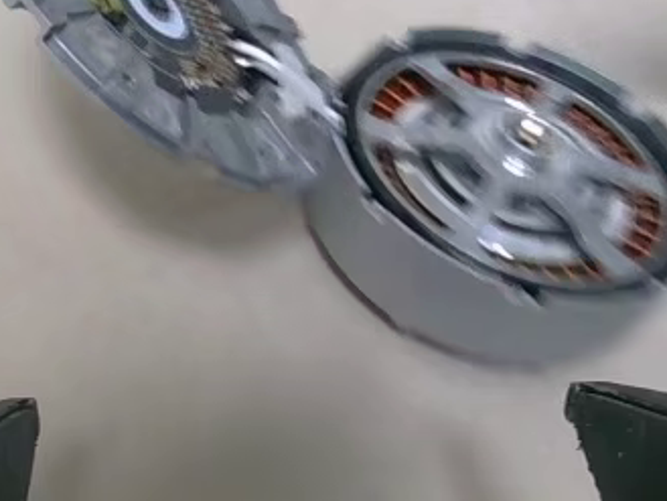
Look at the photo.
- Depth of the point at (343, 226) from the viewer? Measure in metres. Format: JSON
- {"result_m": 0.182}
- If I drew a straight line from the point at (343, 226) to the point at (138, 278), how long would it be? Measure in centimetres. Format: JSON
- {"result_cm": 4.7}
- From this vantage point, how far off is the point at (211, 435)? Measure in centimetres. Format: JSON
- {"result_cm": 15.2}
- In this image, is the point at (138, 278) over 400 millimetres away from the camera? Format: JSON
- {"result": false}
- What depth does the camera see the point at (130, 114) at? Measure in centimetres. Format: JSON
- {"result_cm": 13.6}
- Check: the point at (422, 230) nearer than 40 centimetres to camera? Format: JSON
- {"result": true}
